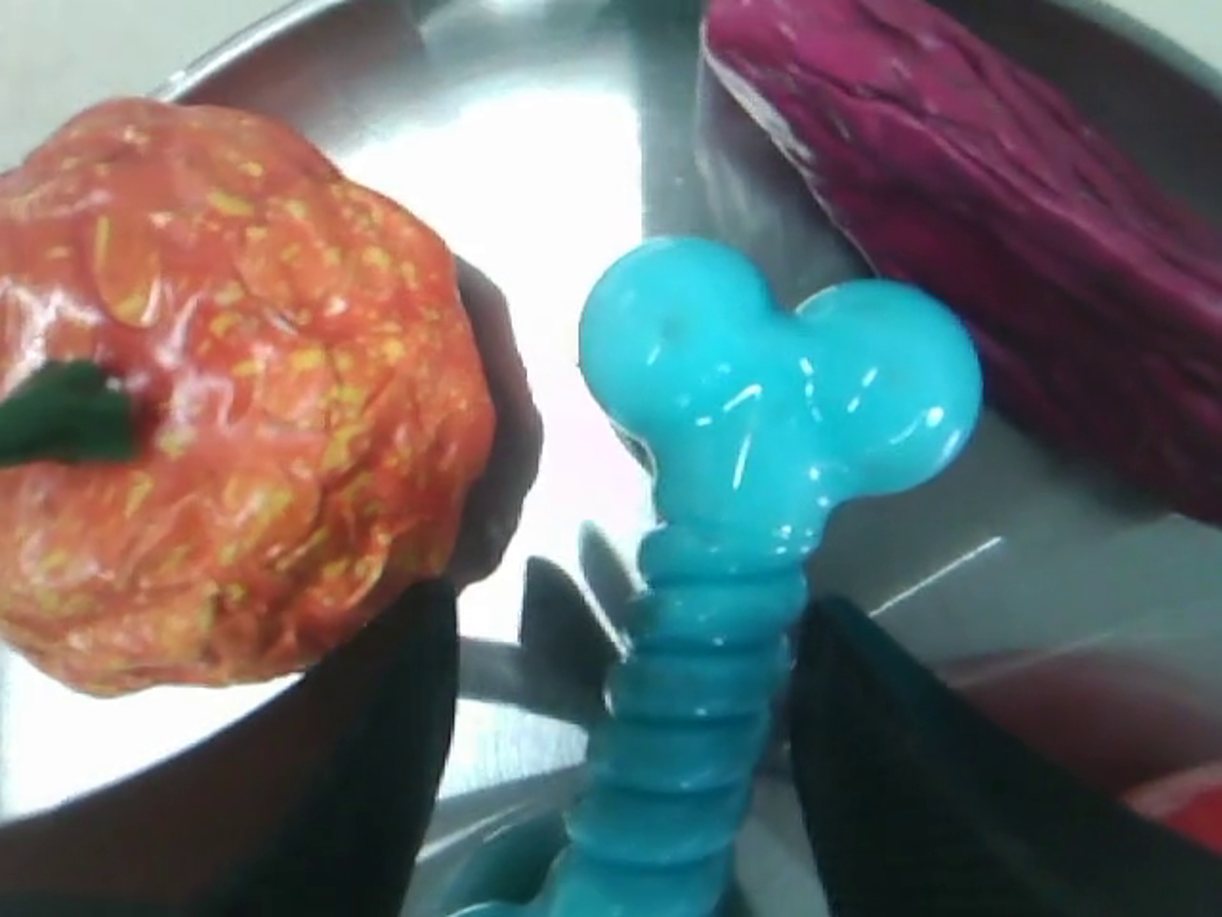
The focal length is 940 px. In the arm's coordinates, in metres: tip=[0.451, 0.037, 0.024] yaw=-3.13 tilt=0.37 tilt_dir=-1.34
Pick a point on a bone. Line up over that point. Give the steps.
Bone: pixel (718, 648)
Spot straight below the gripper: (624, 668)
Offset right in the picture ≈ 0.013 m
Offset up in the picture ≈ 0.004 m
Picture right, in the arm's axes = (cos(yaw), sin(yaw)) = (cos(-3.13), sin(-3.13)) = (-1.000, -0.012)
Picture up, in the arm's axes = (-sin(yaw), cos(yaw)) = (0.012, -1.000)
Move = offset right × picture right + offset up × picture up = 0.013 × (-1.000, -0.012) + 0.004 × (0.012, -1.000) = (-0.013, -0.004) m
Goal = tip + move = (0.451, 0.037) + (-0.013, -0.004) = (0.438, 0.033) m
Distance to move = √((-0.013)² + (-0.004)²) = 0.014 m
Already lined up (within 0.02 m)? 0.014 < 0.02, so yes
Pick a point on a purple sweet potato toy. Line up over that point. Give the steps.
Purple sweet potato toy: pixel (993, 249)
Spot straight below the gripper: (624, 668)
Offset right in the picture ≈ 0.049 m
Offset up in the picture ≈ 0.058 m
Picture right, in the arm's axes = (cos(yaw), sin(yaw)) = (cos(-3.13), sin(-3.13)) = (-1.000, -0.012)
Picture up, in the arm's axes = (-sin(yaw), cos(yaw)) = (0.012, -1.000)
Move = offset right × picture right + offset up × picture up = 0.049 × (-1.000, -0.012) + 0.058 × (0.012, -1.000) = (-0.048, -0.059) m
Goal = tip + move = (0.451, 0.037) + (-0.048, -0.059) = (0.403, -0.022) m
Distance to move = √((-0.048)² + (-0.059)²) = 0.076 m
Already lined up (within 0.02 m)? 0.076 ≥ 0.02, so no
